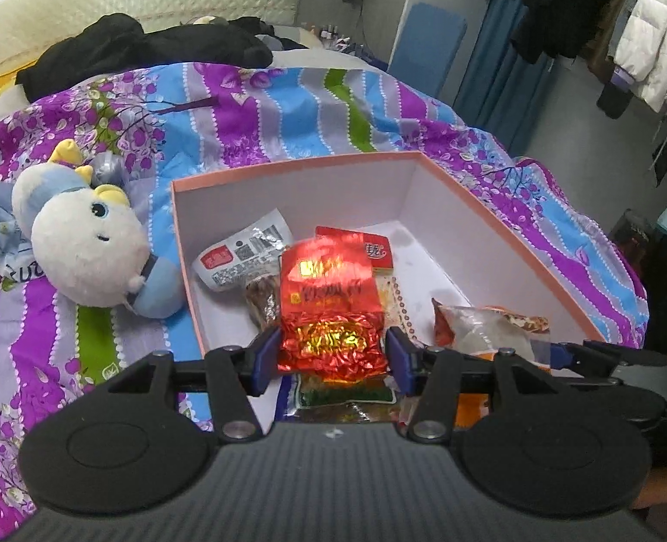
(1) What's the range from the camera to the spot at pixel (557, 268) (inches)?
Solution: 18.2 inches
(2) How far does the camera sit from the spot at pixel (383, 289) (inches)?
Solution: 14.7 inches
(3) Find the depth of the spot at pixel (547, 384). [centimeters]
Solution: 7.2 centimeters
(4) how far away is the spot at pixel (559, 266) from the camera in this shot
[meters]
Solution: 0.468 meters
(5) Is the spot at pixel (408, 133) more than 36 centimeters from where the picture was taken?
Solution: yes
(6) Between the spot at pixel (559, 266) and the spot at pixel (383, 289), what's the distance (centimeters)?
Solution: 35.3 centimeters
